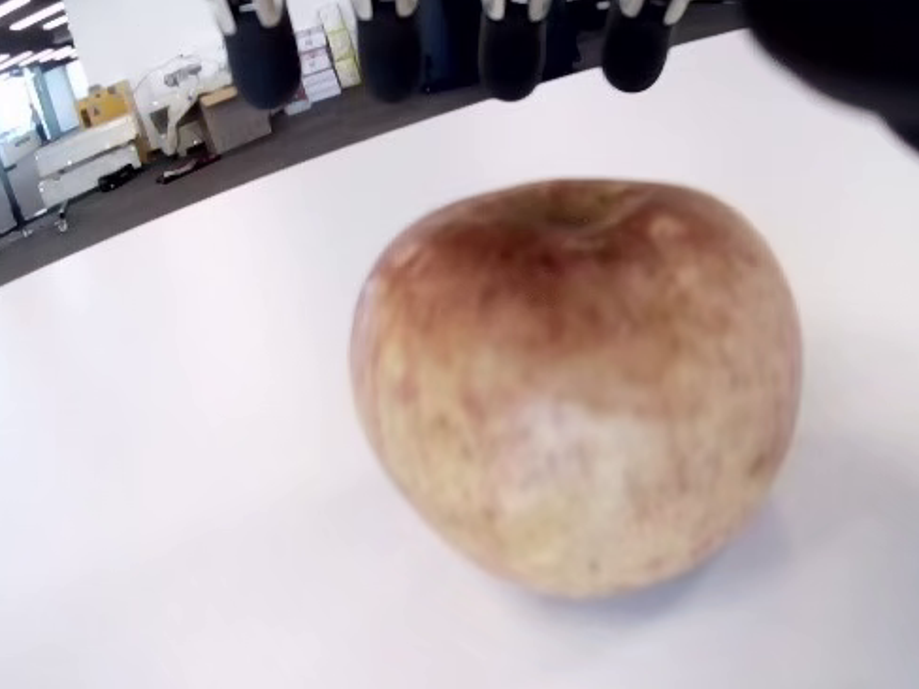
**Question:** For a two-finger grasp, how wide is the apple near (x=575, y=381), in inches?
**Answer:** 2.7 inches, roughly.

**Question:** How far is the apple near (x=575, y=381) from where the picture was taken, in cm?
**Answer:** Its depth is about 9.8 centimetres.

